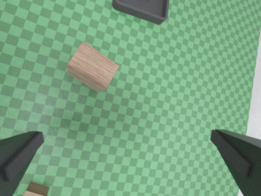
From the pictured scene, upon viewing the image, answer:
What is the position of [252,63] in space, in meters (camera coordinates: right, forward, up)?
(0.333, 0.436, 0.095)

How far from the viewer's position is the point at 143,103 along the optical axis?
31.4cm

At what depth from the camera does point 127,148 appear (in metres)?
0.30

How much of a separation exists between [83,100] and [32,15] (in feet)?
0.51

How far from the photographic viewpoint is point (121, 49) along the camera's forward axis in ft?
0.99

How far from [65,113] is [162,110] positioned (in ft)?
0.61

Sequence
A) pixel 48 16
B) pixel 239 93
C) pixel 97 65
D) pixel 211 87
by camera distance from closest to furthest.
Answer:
pixel 97 65, pixel 48 16, pixel 211 87, pixel 239 93

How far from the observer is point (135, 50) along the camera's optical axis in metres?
0.31

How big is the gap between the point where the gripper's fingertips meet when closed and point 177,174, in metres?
0.29

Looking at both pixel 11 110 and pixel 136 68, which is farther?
pixel 136 68

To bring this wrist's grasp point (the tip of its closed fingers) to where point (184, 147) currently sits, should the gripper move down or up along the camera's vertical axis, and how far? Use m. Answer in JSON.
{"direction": "down", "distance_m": 0.083}

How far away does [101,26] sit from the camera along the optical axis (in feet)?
0.95

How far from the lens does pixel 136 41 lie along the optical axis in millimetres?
314

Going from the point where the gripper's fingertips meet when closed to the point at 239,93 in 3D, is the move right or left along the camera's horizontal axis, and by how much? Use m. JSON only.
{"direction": "right", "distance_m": 0.283}

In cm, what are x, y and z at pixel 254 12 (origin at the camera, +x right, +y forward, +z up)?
(34.6, 44.7, 23.9)

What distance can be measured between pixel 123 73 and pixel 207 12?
0.27 meters

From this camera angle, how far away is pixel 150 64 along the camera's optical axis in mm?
323

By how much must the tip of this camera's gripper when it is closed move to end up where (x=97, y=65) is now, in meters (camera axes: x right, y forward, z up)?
(-0.045, 0.128, 0.067)

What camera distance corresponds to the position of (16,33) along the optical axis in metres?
0.24

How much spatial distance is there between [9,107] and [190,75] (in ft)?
1.12

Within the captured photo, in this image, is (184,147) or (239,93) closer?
(184,147)

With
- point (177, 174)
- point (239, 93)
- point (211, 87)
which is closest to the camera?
point (177, 174)

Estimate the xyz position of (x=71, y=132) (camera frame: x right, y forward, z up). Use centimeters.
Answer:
(-9.7, 26.5, -5.8)

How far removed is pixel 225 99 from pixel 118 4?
1.064 ft

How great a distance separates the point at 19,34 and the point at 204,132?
1.313 feet

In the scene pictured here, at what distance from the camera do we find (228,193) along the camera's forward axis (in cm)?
38.4

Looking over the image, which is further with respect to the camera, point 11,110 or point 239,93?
point 239,93
